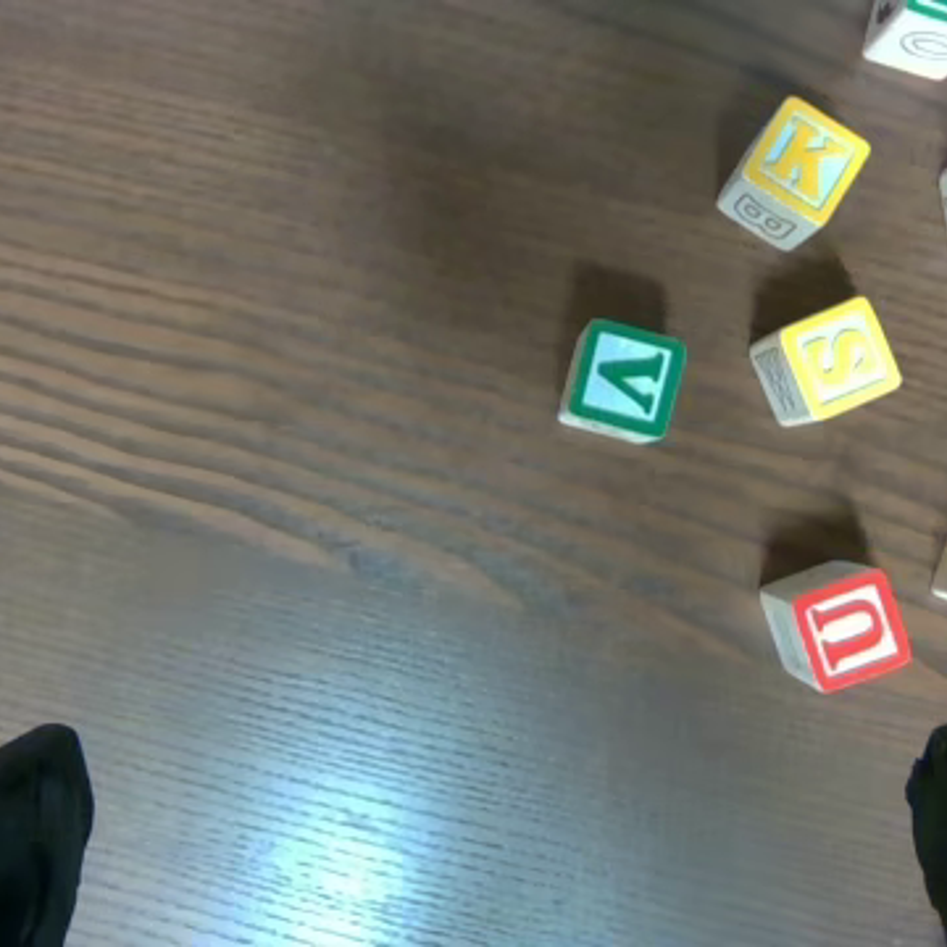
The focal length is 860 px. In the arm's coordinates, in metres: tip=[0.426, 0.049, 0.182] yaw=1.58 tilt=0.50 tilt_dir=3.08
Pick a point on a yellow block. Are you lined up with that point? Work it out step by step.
Yellow block: pixel (806, 161)
Going straight down, the gripper lands at: (468, 602)
Offset right in the picture ≈ 0.100 m
Offset up in the picture ≈ 0.137 m
Picture right, in the arm's axes = (cos(yaw), sin(yaw)) = (cos(1.58), sin(1.58)) = (-0.009, 1.000)
Picture up, in the arm's axes = (-sin(yaw), cos(yaw)) = (-1.000, -0.009)
Move = offset right · picture right + offset up · picture up = 0.100 · (-0.009, 1.000) + 0.137 · (-1.000, -0.009) = (-0.138, 0.099) m
New position = tip + move = (0.426, 0.049) + (-0.138, 0.099) = (0.288, 0.148) m
Distance to move = √((-0.138)² + 0.099²) = 0.170 m
Lined up (within 0.02 m)? 0.170 ≥ 0.02, so no
